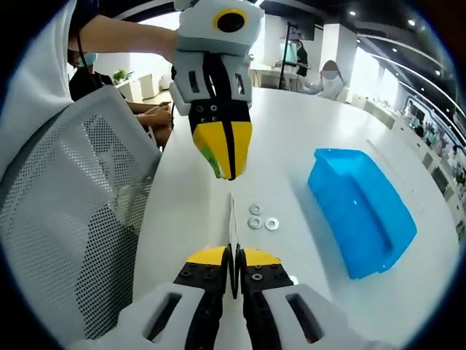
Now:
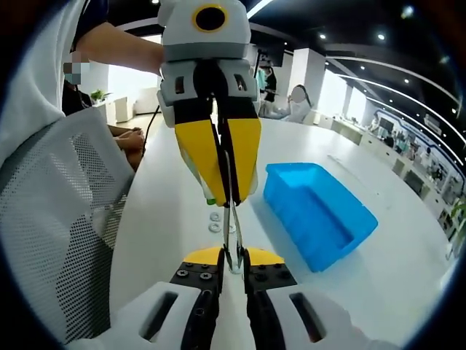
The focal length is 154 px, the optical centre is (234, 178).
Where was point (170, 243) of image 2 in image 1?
[201, 241]
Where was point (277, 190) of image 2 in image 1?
[324, 180]
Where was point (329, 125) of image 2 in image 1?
[362, 105]
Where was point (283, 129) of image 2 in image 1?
[319, 106]
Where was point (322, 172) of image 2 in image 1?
[368, 162]
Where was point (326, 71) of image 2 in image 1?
[358, 48]
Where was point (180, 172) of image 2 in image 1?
hidden
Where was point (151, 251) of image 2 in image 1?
[179, 249]
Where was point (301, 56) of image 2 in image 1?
[331, 31]
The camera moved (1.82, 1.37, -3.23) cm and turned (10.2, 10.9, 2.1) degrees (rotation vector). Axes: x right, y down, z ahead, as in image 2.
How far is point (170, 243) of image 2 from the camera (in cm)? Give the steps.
In image 1: (201, 241)
Lens distortion: too large to triangulate
Estimated depth ≈ 15.4 cm
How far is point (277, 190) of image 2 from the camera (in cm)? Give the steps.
In image 1: (324, 180)
Lens distortion: too large to triangulate
Estimated depth ≈ 20.9 cm
